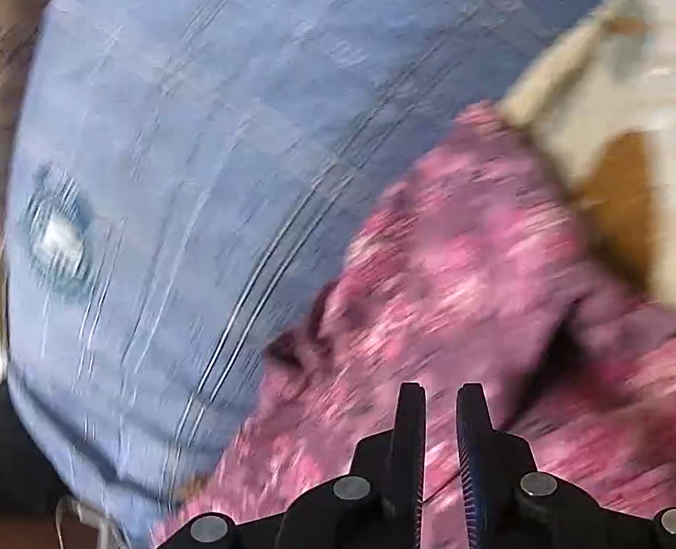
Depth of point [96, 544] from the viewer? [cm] 67.0 cm.
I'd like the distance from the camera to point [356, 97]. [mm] 273 mm.
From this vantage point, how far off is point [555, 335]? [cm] 14.2 cm.
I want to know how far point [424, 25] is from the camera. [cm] 24.0 cm.
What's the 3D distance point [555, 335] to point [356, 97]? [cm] 19.6 cm.
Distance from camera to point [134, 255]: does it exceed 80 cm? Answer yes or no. No.
